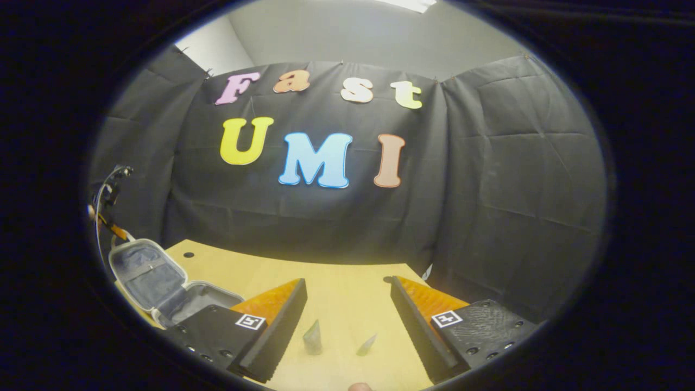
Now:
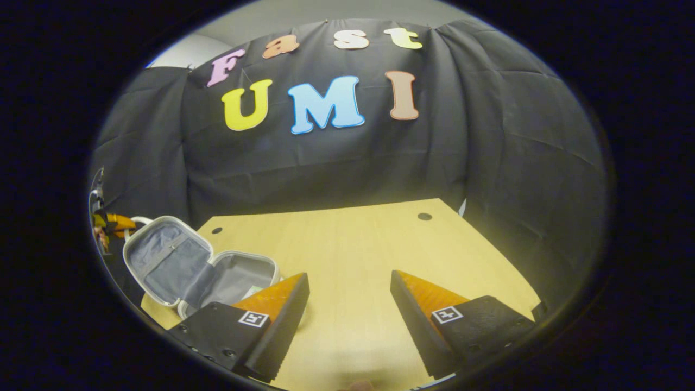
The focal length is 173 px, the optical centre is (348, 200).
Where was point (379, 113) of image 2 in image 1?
[363, 178]
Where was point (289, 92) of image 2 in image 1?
[286, 137]
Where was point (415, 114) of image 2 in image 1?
[396, 182]
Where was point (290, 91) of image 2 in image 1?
[287, 137]
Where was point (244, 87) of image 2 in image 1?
[247, 118]
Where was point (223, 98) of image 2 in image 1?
[225, 123]
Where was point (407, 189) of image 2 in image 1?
[376, 252]
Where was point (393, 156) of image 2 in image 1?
[368, 221]
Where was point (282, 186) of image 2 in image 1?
[257, 230]
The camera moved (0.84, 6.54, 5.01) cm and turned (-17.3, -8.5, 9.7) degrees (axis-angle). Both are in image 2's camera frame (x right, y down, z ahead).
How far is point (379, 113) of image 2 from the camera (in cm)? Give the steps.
Same point in image 1: (363, 178)
Lens distortion: too large to triangulate
Estimated depth ≈ 69.9 cm
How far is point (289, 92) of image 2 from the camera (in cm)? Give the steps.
Same point in image 1: (286, 137)
Lens distortion: too large to triangulate
Estimated depth ≈ 66.0 cm
